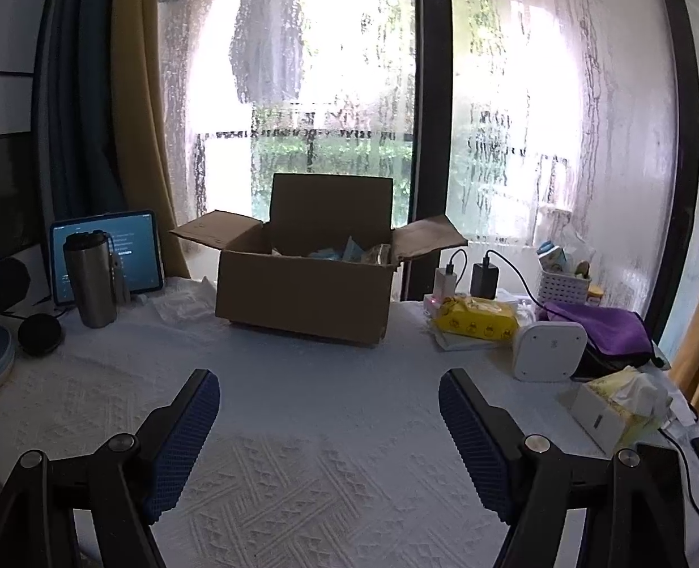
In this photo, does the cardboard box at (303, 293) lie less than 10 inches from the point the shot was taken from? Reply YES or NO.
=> NO
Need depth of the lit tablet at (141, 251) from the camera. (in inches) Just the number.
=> 24.3
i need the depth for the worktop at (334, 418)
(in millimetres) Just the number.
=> 386
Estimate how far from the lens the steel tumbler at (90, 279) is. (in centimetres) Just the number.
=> 46.3
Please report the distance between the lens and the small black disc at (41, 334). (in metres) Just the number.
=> 0.391
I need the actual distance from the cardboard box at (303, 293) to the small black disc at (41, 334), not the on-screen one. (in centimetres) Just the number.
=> 44.8
